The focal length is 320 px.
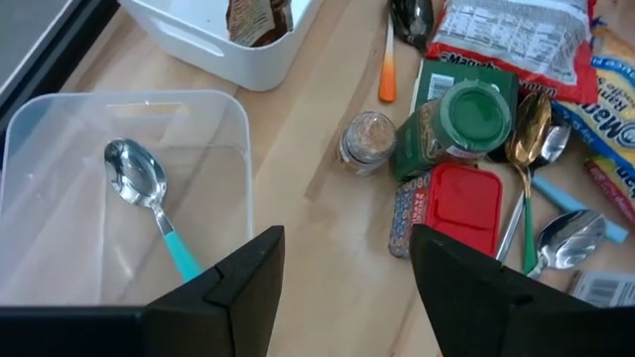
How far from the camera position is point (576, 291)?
0.267 m

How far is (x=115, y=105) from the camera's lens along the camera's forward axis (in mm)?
275

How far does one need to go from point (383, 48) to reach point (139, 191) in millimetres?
251

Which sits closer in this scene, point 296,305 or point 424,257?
point 424,257

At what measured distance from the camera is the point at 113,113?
0.898 ft

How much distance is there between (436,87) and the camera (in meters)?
0.268

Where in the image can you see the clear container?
(60,129)

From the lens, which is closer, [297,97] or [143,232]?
[143,232]

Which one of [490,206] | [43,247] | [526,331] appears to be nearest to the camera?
[526,331]

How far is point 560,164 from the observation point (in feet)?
0.989

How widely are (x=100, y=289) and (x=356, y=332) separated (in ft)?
0.673

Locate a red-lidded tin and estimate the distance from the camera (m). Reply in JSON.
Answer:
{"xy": [461, 203], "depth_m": 0.202}

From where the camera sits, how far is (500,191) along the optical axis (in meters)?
0.205

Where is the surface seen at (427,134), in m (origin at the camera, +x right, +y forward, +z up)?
(0.066, 0.197, 0.029)

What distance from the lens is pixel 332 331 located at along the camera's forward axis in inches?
10.15

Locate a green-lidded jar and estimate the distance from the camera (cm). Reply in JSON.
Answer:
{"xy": [466, 114], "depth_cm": 18.6}

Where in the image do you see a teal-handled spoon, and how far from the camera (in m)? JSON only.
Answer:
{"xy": [149, 203], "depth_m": 0.251}

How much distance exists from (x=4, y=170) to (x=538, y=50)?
44.9cm

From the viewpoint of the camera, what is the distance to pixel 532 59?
0.875ft

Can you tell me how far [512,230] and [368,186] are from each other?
0.442 feet

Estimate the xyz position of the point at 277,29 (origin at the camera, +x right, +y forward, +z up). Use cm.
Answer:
(-3.4, 25.0, 11.9)
